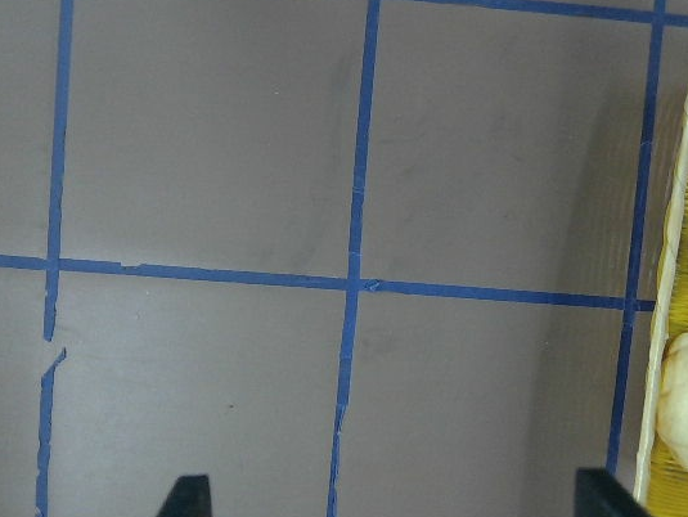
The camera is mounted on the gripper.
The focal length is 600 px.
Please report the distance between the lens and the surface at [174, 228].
48.7 centimeters
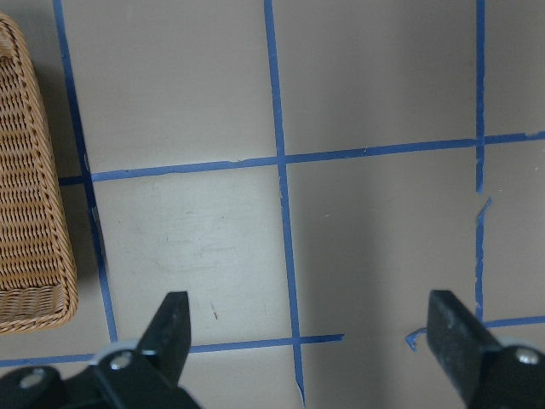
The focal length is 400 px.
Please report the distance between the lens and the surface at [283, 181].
48.9 centimeters
